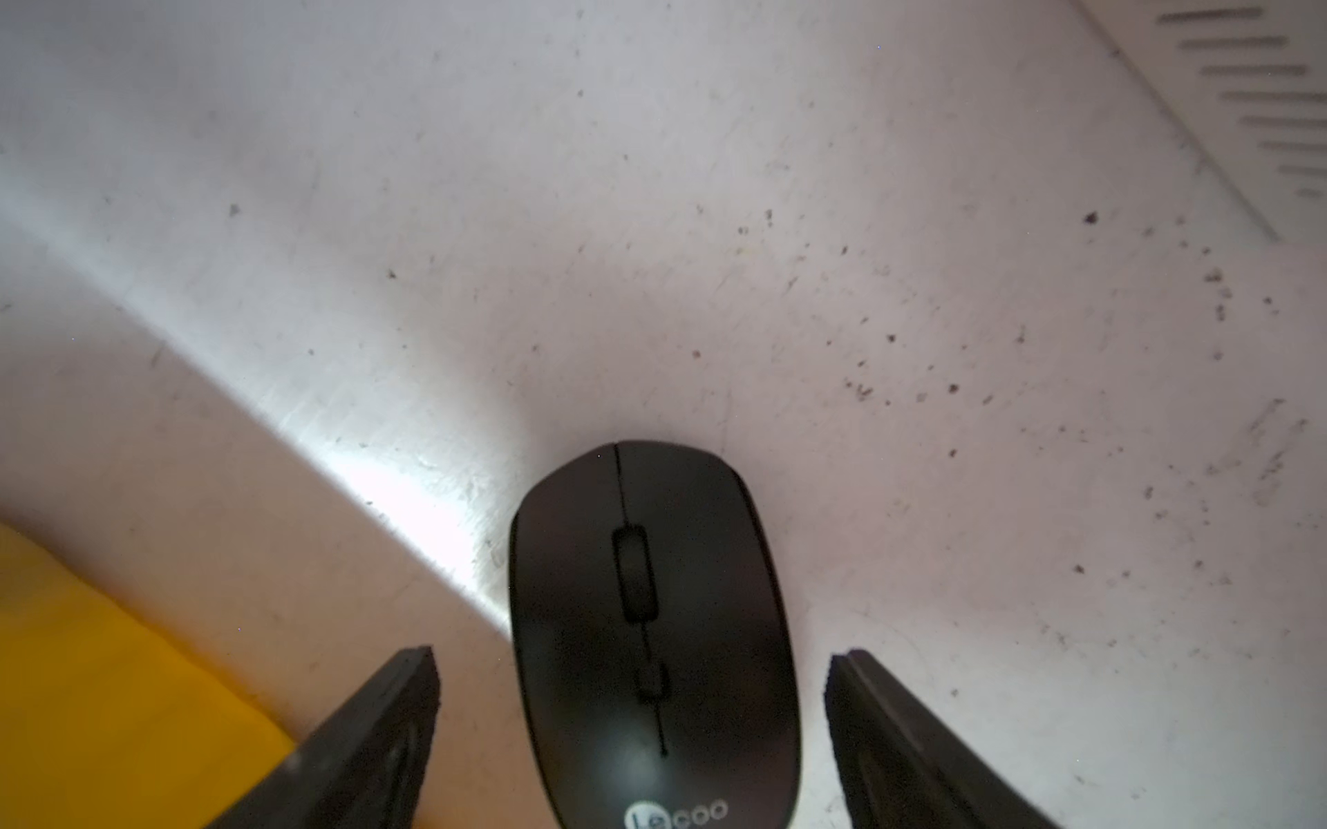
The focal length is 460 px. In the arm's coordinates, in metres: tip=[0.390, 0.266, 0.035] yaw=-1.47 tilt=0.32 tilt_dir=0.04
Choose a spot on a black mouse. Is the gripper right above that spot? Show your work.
Black mouse: pixel (653, 631)
Where the gripper would land: (646, 678)
Error right in the picture ≈ 0.001 m
Error up in the picture ≈ 0.011 m
Picture right, in the arm's axes = (cos(yaw), sin(yaw)) = (cos(-1.47), sin(-1.47)) = (0.101, -0.995)
Picture up, in the arm's axes = (-sin(yaw), cos(yaw)) = (0.995, 0.101)
Move = error right × picture right + error up × picture up = 0.001 × (0.101, -0.995) + 0.011 × (0.995, 0.101) = (0.011, 0.000) m
Goal = tip + move = (0.390, 0.266) + (0.011, 0.000) = (0.401, 0.266) m
Distance to move = √(0.011² + 0.000²) = 0.011 m
Lined up (within 0.02 m)? 0.011 < 0.02, so yes
